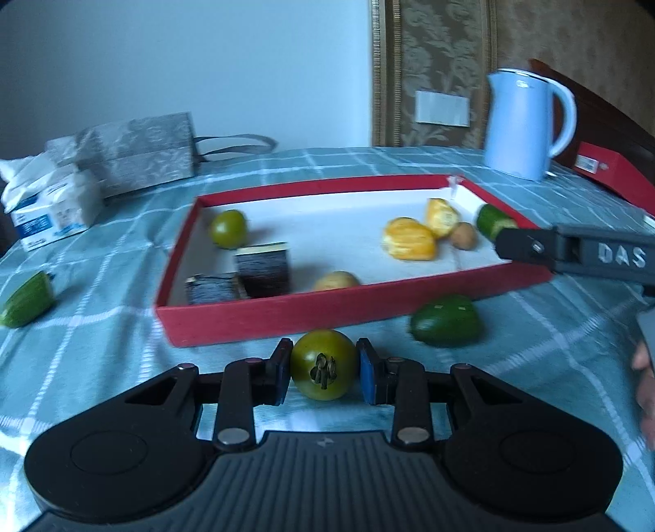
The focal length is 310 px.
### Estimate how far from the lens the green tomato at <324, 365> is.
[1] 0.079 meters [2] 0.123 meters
[2]

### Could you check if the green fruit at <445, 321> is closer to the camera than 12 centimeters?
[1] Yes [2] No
[2]

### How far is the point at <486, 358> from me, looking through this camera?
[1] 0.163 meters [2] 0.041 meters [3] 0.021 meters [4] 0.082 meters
[1]

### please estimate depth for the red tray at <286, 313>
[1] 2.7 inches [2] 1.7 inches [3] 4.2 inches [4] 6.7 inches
[4]

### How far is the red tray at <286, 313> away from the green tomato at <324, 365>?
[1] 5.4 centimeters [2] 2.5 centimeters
[1]

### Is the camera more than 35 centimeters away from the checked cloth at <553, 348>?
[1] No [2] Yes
[1]

